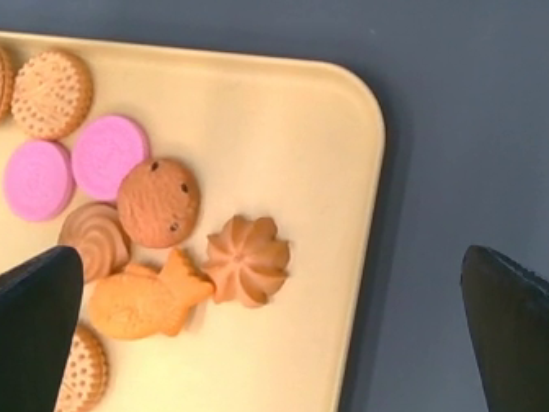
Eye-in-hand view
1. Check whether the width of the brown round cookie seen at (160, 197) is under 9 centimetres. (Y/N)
Y
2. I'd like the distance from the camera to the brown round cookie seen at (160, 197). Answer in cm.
It's 30.9 centimetres away.
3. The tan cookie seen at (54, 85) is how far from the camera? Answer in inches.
It's roughly 13.3 inches from the lens.
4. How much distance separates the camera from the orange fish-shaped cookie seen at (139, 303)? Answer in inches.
It's 12.1 inches away.
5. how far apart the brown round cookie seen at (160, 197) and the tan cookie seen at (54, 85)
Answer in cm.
Just about 8.9 centimetres.
